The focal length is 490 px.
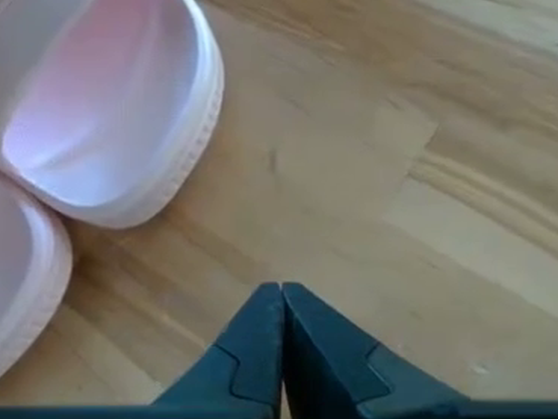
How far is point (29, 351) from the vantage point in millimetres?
179

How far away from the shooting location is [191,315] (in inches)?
6.73

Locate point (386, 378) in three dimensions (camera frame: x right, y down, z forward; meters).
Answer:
(0.014, 0.022, 0.065)

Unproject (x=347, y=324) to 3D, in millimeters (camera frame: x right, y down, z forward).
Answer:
(11, 19, 83)

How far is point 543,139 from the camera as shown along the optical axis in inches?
6.50

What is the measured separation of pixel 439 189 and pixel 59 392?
15.2 centimetres

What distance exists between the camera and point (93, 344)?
0.574ft

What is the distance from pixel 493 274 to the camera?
156mm

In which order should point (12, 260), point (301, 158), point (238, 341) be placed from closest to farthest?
point (238, 341) → point (12, 260) → point (301, 158)

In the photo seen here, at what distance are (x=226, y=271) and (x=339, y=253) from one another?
0.040m

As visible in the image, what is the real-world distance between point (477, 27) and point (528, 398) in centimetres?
12.5

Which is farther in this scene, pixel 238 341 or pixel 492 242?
pixel 492 242

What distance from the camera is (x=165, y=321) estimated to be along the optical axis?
0.172 meters

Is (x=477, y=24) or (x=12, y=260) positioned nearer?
(x=12, y=260)

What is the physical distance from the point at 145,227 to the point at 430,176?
10.4cm

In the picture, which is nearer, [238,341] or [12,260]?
[238,341]

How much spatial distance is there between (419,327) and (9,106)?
149 millimetres

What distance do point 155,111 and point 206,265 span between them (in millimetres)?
57

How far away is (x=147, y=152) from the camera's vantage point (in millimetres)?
157

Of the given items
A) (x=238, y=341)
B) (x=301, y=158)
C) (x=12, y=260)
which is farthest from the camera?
(x=301, y=158)

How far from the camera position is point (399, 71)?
0.601ft

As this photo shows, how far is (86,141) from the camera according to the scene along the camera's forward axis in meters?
0.168

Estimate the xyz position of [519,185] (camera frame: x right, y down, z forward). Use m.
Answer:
(0.076, -0.008, 0.162)
